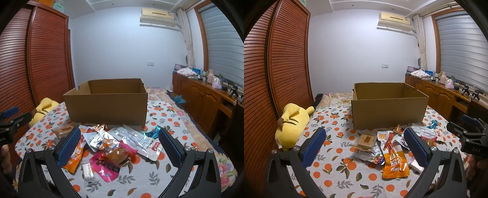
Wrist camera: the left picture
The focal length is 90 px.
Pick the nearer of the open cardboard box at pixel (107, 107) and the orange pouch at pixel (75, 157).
orange pouch
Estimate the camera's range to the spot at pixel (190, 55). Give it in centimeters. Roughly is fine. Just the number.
139
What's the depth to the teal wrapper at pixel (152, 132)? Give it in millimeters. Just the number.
264
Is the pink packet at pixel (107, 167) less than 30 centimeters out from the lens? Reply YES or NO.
YES
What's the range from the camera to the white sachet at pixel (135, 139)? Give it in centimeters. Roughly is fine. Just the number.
25
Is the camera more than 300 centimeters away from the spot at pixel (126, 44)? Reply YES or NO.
NO
